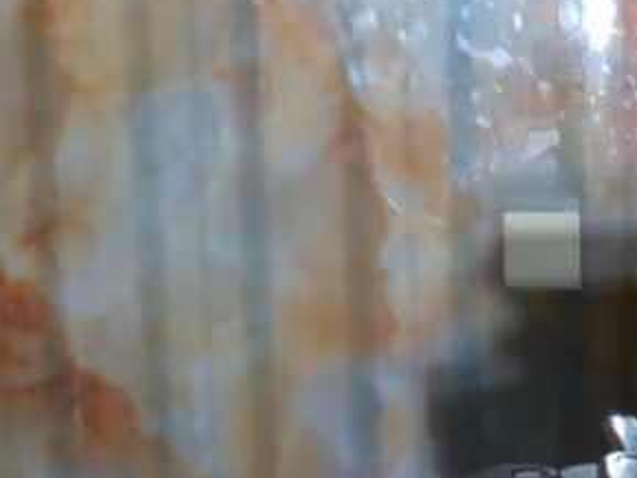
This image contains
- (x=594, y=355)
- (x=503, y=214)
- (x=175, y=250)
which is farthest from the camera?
(x=175, y=250)

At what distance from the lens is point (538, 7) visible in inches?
15.53

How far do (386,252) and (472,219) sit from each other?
1.55 inches

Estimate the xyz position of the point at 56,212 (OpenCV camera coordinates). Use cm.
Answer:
(-11.1, -1.2, 45.4)

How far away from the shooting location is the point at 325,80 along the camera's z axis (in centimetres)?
41.9

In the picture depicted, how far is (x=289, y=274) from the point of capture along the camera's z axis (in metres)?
0.43

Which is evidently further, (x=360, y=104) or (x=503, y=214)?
(x=360, y=104)

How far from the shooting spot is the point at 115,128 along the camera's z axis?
443 mm

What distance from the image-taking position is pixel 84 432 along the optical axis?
1.527ft

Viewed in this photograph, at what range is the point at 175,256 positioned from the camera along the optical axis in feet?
1.46

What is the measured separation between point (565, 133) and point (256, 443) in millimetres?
190

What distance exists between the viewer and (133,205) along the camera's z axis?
44.6 cm

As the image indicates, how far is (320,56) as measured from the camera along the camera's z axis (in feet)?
1.37

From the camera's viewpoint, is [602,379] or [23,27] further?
[23,27]

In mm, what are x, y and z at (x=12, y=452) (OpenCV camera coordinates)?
(-134, 95, 474)

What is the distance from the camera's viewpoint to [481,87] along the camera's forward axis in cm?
40.5

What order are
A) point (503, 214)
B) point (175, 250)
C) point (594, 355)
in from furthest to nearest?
point (175, 250) → point (594, 355) → point (503, 214)

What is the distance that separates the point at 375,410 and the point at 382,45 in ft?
0.51

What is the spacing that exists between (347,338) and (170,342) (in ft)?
0.26

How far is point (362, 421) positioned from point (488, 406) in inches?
2.17

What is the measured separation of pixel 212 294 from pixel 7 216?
0.10 metres

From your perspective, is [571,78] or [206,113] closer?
[571,78]

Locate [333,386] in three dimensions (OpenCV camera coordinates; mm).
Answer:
(7, 64, 437)
